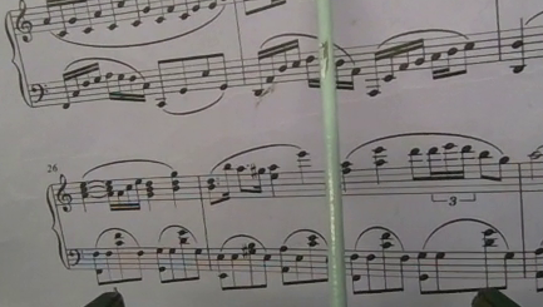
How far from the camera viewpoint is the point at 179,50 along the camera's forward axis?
0.415 ft

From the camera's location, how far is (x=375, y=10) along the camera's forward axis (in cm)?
10.5

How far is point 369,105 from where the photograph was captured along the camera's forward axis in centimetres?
11.1

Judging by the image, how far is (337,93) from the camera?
0.372 feet

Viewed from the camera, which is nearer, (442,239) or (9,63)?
(442,239)

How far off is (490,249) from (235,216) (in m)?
0.059

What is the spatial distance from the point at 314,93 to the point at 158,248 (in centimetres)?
6.3

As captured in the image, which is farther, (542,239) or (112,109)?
(112,109)

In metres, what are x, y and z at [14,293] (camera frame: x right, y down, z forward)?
(-0.081, 0.044, 0.174)

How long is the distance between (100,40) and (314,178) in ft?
0.209

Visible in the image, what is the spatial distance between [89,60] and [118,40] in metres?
0.011

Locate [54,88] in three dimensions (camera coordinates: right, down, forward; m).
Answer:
(-0.058, -0.018, 0.146)

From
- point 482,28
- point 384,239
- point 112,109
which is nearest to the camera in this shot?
point 482,28

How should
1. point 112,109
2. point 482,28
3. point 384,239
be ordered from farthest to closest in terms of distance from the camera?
1. point 112,109
2. point 384,239
3. point 482,28

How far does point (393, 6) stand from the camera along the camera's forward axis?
103 millimetres

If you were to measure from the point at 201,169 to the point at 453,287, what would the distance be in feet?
0.211

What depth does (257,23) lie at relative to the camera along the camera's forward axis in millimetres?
116

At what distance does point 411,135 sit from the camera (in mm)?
110

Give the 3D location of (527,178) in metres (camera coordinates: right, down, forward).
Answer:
(0.050, 0.005, 0.103)

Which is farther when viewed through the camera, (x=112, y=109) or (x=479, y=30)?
(x=112, y=109)

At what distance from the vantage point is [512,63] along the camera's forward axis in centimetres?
9.8

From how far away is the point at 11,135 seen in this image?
0.514 ft

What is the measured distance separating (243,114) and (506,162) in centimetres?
5.7
